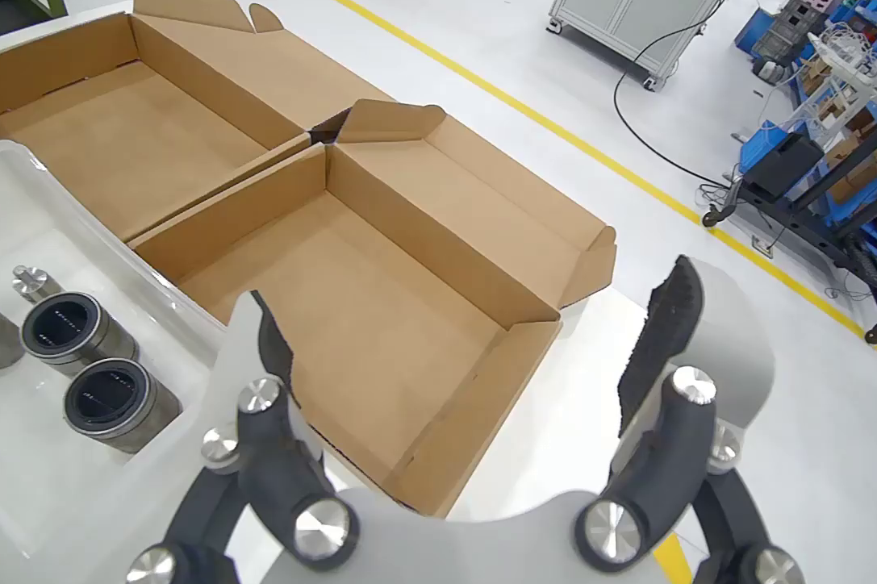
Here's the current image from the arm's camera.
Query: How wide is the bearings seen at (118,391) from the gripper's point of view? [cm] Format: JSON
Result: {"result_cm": 6.5}
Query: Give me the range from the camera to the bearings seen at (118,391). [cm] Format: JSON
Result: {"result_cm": 25.7}
